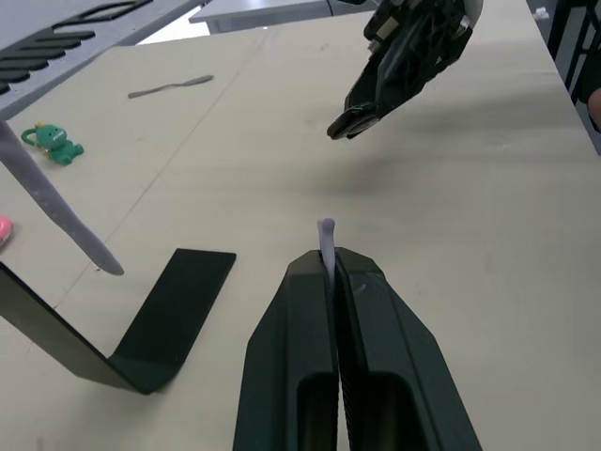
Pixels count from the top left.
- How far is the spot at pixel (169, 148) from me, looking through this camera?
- around 43.9 centimeters
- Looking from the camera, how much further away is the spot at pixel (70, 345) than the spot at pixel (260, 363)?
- around 11.2 centimeters
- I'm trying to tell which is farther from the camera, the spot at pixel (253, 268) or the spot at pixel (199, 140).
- the spot at pixel (199, 140)
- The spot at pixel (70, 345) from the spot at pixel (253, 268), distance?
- around 13.1 centimeters
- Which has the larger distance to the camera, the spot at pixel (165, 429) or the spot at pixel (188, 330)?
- the spot at pixel (188, 330)
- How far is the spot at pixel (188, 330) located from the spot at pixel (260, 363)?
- around 20.1 centimeters
